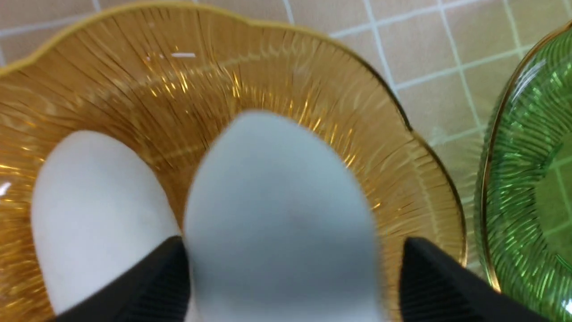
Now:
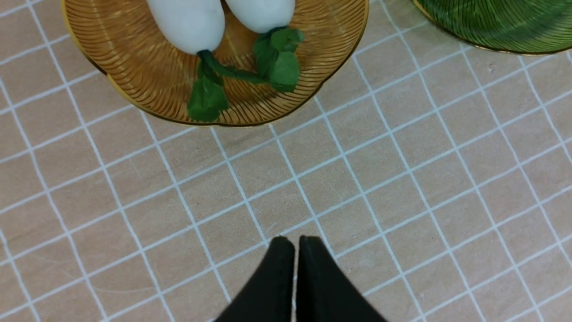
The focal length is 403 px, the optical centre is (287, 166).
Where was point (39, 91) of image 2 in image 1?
out of view
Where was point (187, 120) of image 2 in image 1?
out of view
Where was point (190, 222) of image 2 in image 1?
out of view
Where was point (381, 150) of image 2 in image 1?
out of view
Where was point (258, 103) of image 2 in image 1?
out of view
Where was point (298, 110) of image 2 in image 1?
out of view
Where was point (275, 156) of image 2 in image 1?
out of view
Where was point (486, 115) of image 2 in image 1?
out of view
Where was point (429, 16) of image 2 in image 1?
out of view
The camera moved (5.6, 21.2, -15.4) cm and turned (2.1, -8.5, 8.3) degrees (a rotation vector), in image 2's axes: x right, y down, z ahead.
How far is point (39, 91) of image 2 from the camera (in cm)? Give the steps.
Match in image 1: out of view, so can't triangulate
Depth by eye ~ 34.6 cm
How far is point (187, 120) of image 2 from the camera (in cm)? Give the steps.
Match in image 1: out of view, so can't triangulate
Depth by eye ~ 31.9 cm
